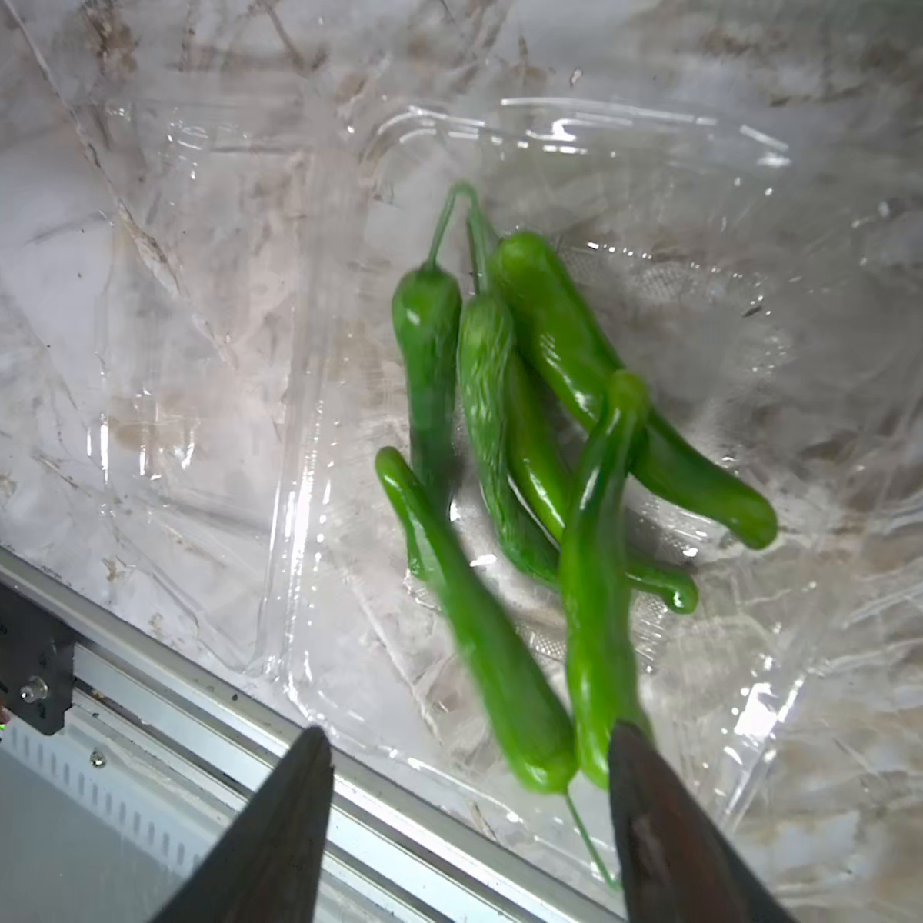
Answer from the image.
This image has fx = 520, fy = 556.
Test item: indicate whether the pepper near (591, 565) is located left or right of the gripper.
right

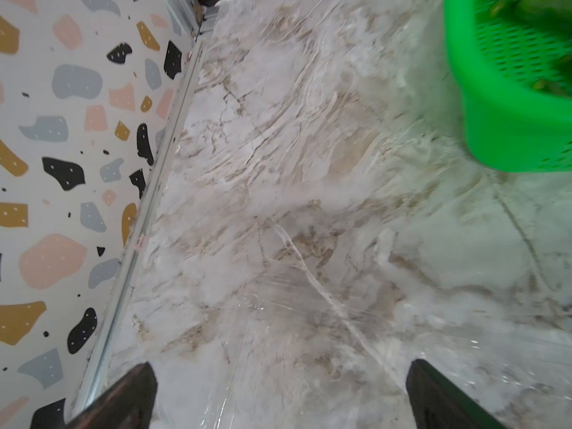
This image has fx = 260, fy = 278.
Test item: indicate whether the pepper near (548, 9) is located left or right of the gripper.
right

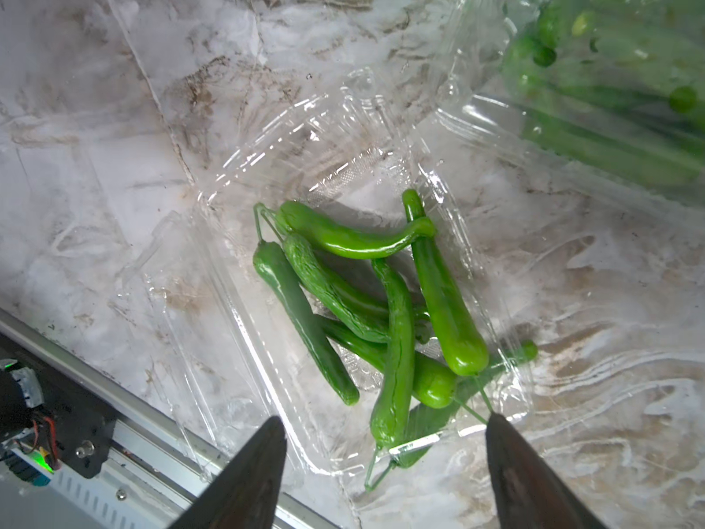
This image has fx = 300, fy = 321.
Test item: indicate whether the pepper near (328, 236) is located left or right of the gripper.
left

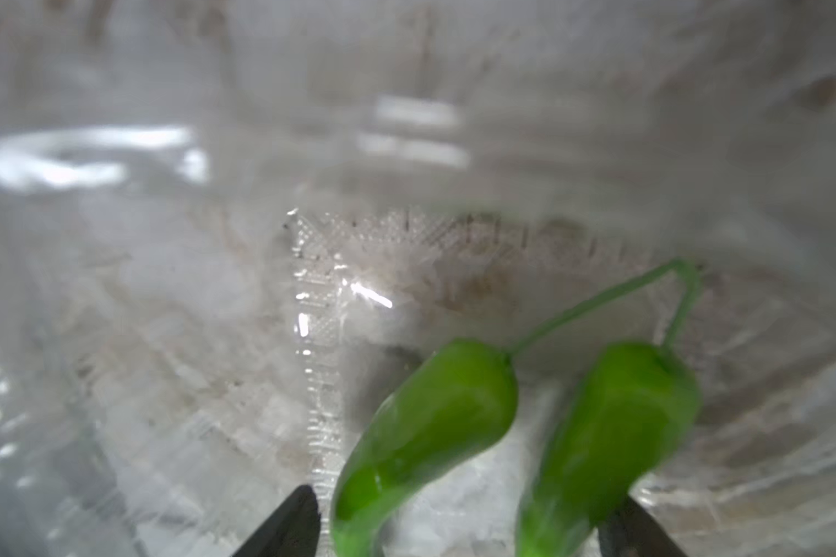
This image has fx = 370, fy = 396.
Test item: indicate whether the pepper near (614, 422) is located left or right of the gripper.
right

